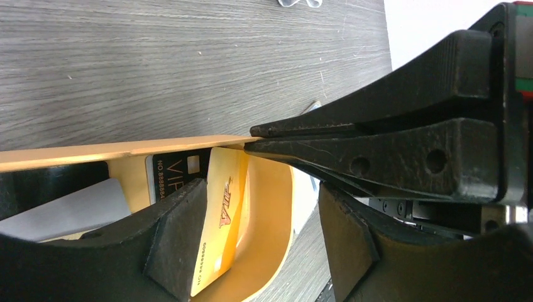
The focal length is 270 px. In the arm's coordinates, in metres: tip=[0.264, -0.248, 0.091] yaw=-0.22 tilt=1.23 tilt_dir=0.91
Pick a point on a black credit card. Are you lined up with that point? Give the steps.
Black credit card: at (175, 168)
Spot straight below the gripper: (261, 185)
Error right in the image ≈ -0.028 m
Error up in the image ≈ 0.010 m
Image right, in the arm's axes = (cos(yaw), sin(yaw)) = (cos(-0.22), sin(-0.22)) = (0.976, -0.218)
Image up, in the arm's axes = (-sin(yaw), cos(yaw)) = (0.218, 0.976)
Move = error right * image right + error up * image up = -0.028 * (0.976, -0.218) + 0.010 * (0.218, 0.976) = (-0.025, 0.016) m
New position = tip + move = (0.264, -0.248) + (-0.025, 0.016) = (0.239, -0.232) m
Distance to move = sqrt((-0.025)^2 + 0.016^2) = 0.030 m
Lined up (within 0.02 m)? 0.030 >= 0.02, so no
